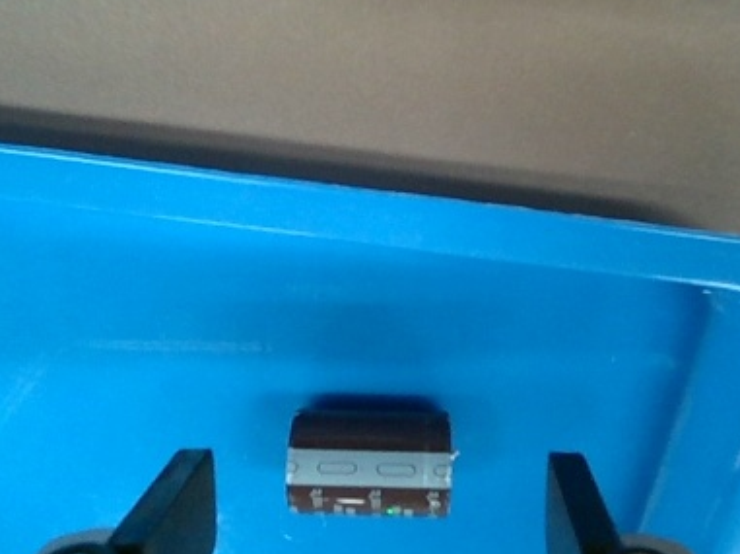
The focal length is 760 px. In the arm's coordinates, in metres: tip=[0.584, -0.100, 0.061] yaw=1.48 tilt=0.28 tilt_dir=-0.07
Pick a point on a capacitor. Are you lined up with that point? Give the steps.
Capacitor: at (370, 461)
Spot straight below the gripper: (389, 353)
Error right in the image ~ -0.005 m
Error up in the image ~ -0.014 m
Image right, in the arm's axes = (cos(yaw), sin(yaw)) = (cos(1.48), sin(1.48)) = (0.091, 0.996)
Image up, in the arm's axes = (-sin(yaw), cos(yaw)) = (-0.996, 0.091)
Move = error right * image right + error up * image up = -0.005 * (0.091, 0.996) + (-0.014) * (-0.996, 0.091) = (0.013, -0.006) m
New position = tip + move = (0.584, -0.100) + (0.013, -0.006) = (0.597, -0.106) m
Distance to move = sqrt(0.013**2 + (-0.006)**2) = 0.014 m
Lined up (within 0.02 m)? 0.014 < 0.02, so yes
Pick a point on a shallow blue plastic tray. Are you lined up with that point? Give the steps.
Shallow blue plastic tray: at (32, 313)
Spot straight below the gripper: (389, 353)
Error right in the image ~ -0.104 m
Error up in the image ~ 0.015 m
Image right, in the arm's axes = (cos(yaw), sin(yaw)) = (cos(1.48), sin(1.48)) = (0.091, 0.996)
Image up, in the arm's axes = (-sin(yaw), cos(yaw)) = (-0.996, 0.091)
Move = error right * image right + error up * image up = -0.104 * (0.091, 0.996) + 0.015 * (-0.996, 0.091) = (-0.024, -0.102) m
New position = tip + move = (0.584, -0.100) + (-0.024, -0.102) = (0.560, -0.202) m
Distance to move = sqrt((-0.024)**2 + (-0.102)**2) = 0.105 m
Lined up (within 0.02 m)? 0.105 >= 0.02, so no
